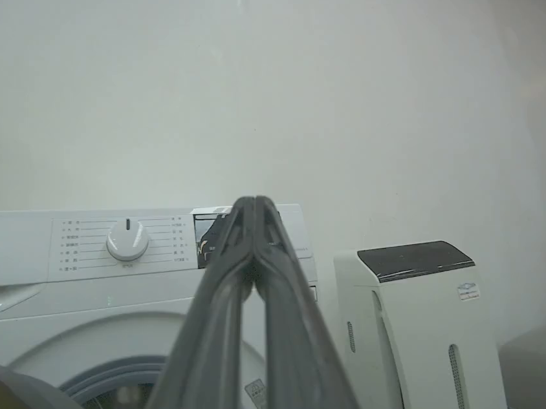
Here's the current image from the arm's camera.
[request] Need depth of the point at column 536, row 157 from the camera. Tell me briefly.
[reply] The camera is 1.62 m from the point at column 536, row 157.
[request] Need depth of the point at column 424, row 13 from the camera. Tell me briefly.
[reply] The camera is 1.53 m from the point at column 424, row 13.
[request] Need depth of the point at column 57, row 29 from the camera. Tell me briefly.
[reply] The camera is 0.95 m from the point at column 57, row 29.
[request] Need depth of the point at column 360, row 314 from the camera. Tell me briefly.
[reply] The camera is 0.87 m from the point at column 360, row 314.
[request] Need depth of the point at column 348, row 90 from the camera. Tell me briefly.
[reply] The camera is 1.30 m from the point at column 348, row 90.
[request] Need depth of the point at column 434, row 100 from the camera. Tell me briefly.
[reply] The camera is 1.45 m from the point at column 434, row 100.
